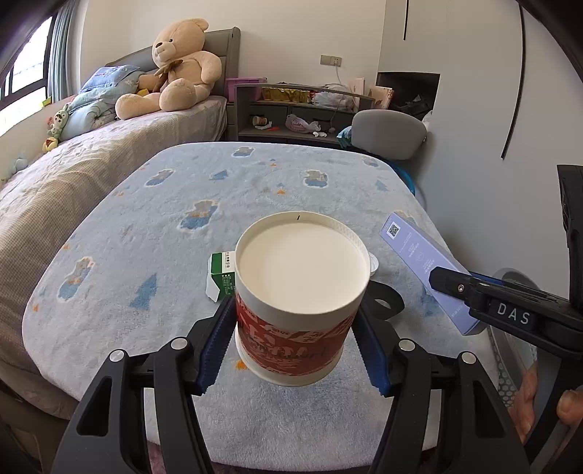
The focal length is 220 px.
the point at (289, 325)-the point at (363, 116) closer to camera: The point at (289, 325).
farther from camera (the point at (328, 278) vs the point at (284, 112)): The point at (284, 112).
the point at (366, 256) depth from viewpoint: 8 centimetres.
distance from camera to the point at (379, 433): 13 centimetres.
